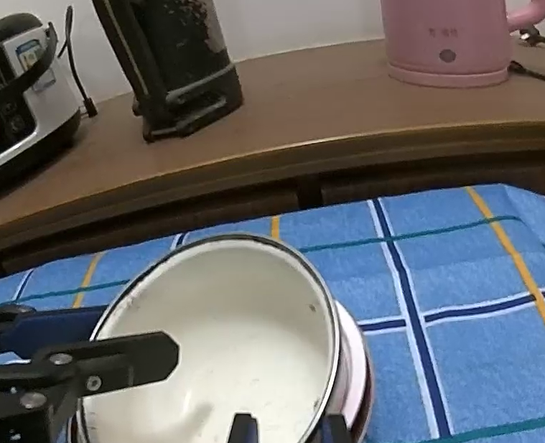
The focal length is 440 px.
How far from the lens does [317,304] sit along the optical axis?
15.3 centimetres

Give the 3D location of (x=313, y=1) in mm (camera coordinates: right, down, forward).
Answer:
(61, -357, 641)

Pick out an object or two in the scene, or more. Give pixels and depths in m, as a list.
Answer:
- dark red dish (362,394): 0.131 m
- white enamel bowl (225,351): 0.181 m

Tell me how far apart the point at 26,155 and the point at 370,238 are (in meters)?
0.397

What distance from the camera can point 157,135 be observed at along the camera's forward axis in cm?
43.9

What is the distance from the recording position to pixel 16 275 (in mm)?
383

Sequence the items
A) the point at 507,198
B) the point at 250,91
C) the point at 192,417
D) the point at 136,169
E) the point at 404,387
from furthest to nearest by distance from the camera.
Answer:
the point at 250,91 > the point at 136,169 > the point at 507,198 > the point at 404,387 > the point at 192,417

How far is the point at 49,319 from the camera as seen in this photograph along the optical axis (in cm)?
15.8

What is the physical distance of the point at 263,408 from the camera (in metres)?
0.160

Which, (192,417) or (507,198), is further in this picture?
(507,198)

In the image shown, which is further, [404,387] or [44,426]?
[404,387]

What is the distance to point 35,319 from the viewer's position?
155 mm

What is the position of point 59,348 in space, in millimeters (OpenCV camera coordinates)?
(-69, 38, 126)

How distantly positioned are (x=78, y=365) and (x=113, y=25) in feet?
1.127

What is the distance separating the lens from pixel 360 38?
2.200 feet

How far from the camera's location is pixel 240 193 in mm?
382

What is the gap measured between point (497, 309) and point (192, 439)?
0.600ft
